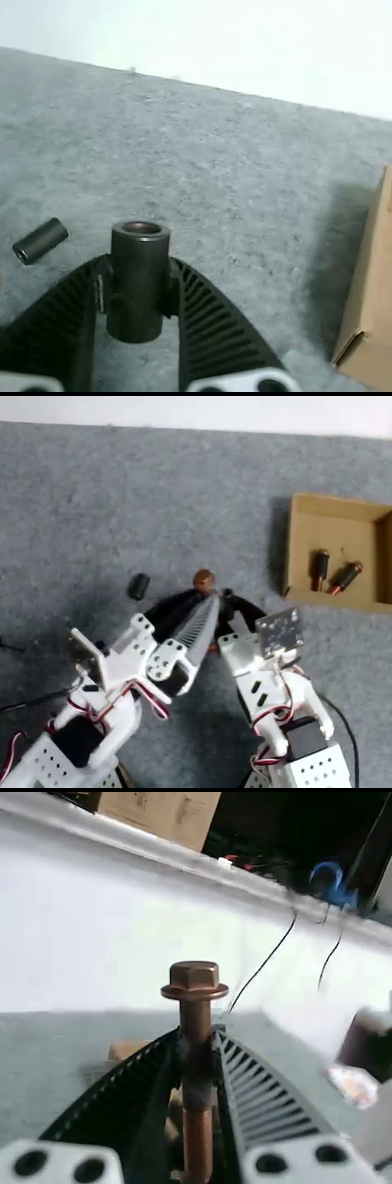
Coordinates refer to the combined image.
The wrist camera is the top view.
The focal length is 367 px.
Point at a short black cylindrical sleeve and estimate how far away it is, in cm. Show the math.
Location: (137, 282)
Opposite edges: (130, 343), (144, 221)
Apparent size = √((144 − 130)² + (343 − 221)²) = 123 px
Physical size ≈ 4.0 cm
Distance from the camera = focal length × physical size / apparent size = 367 × 4.0 / 123 = 11.9 cm
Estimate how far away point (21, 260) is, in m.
0.250
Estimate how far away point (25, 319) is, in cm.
8.9
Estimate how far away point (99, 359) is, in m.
0.201
